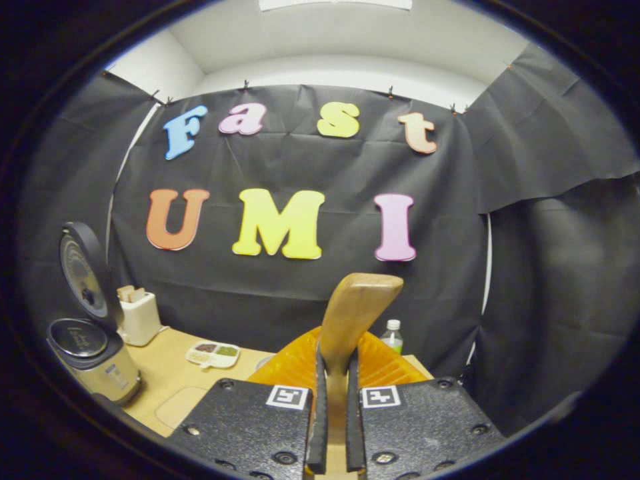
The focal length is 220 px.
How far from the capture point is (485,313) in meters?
0.669

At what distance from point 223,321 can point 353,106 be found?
126.5 centimetres

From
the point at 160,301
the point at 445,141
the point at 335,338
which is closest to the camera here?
the point at 335,338

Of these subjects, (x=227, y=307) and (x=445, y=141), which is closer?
(x=227, y=307)

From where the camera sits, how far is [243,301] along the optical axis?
0.768m

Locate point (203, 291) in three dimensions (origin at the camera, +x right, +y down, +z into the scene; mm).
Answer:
(-475, 233, 755)

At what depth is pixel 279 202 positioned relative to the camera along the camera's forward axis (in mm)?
829

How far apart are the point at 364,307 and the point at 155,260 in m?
0.986

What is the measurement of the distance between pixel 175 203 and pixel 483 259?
4.510 feet

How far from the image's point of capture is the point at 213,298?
2.483ft

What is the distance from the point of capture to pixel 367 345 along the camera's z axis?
10.1 centimetres

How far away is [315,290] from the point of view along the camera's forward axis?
78.4 centimetres

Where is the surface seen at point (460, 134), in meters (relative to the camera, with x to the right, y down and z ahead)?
(0.747, -0.659, 0.838)

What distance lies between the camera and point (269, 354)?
23.81 inches

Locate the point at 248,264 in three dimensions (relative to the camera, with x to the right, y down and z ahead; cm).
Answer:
(-27.8, 10.6, 79.2)

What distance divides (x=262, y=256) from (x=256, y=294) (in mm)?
169

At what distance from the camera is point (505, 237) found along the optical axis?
2.009 ft

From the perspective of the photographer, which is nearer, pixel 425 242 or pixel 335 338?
pixel 335 338

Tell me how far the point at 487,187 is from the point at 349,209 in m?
0.647

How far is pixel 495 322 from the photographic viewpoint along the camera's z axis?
1.907 ft

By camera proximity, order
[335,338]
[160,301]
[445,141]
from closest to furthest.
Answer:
1. [335,338]
2. [160,301]
3. [445,141]

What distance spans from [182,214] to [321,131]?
2.407 feet
